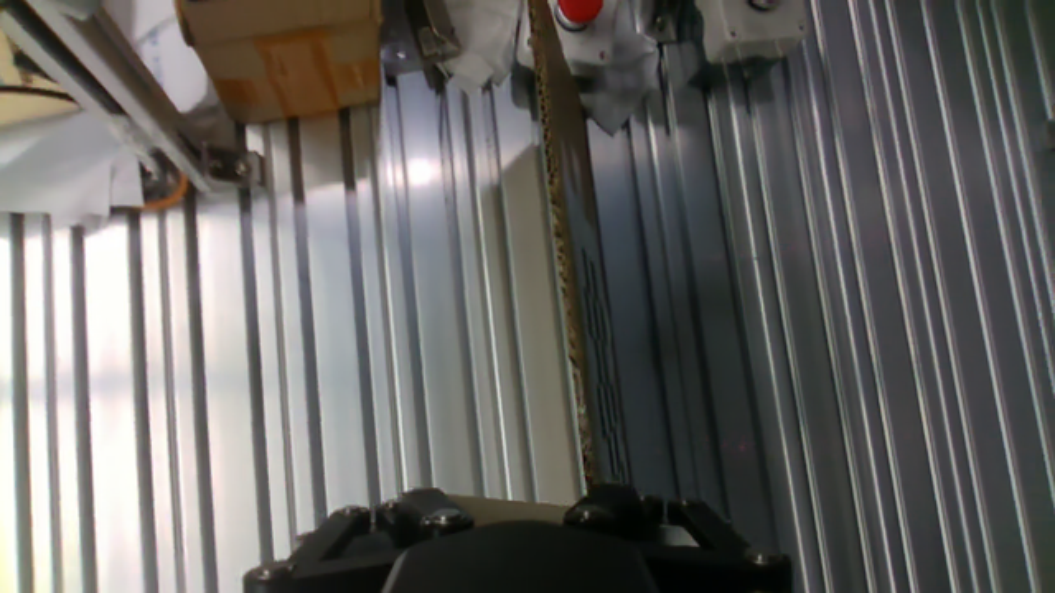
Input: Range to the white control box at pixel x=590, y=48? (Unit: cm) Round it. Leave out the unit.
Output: 58
